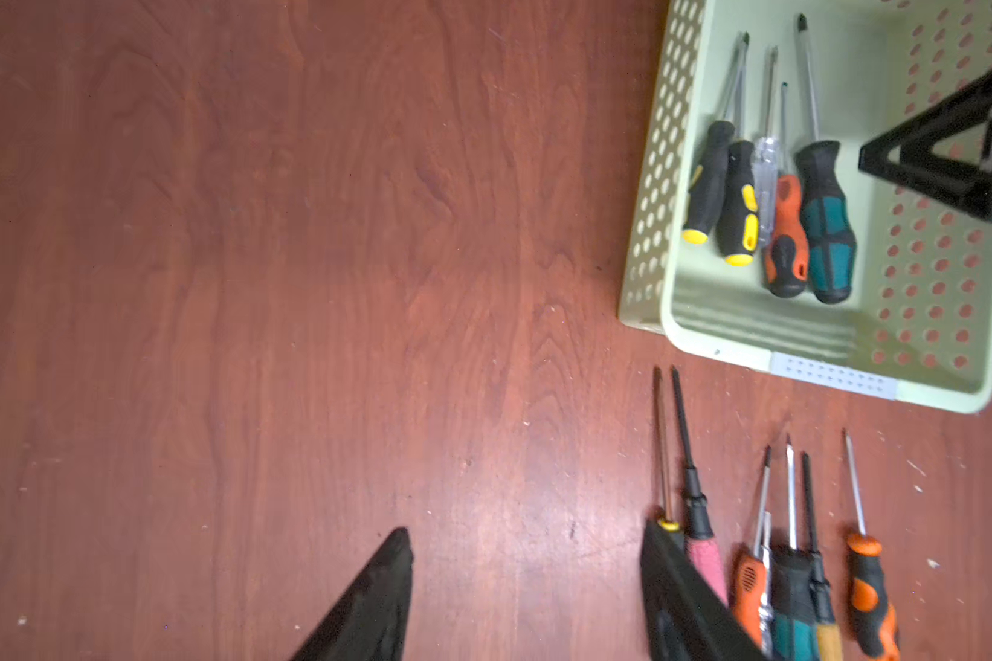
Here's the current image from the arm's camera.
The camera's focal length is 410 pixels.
1. From the tips of the fingers, how far forward along the approach axis is the orange-and-black-handled screwdriver @ (871, 609) in millimetres?
~102 millimetres.
2. Report the horizontal and vertical correction that brings the gripper in line with the pink-handled screwdriver @ (702, 538). Give it in millimetres.
114 millimetres right, then 166 millimetres down.
3. Estimate how far the orange-and-black-handled screwdriver @ (871, 609) sits to the left or right of the gripper tips. Give it in millimetres.
240 millimetres right.
4. Checking: how far is the pink-handled screwdriver @ (702, 538) from my camera right now in millimetres?
~272 millimetres.
